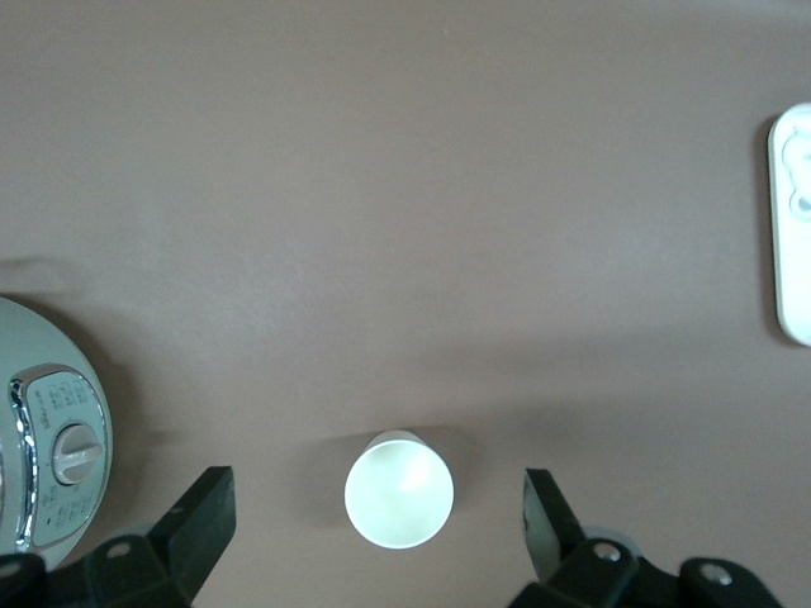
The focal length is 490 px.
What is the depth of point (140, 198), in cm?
42.2
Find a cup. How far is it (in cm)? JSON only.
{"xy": [409, 516], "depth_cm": 35.7}
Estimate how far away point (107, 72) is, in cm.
42.3
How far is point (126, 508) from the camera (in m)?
0.41
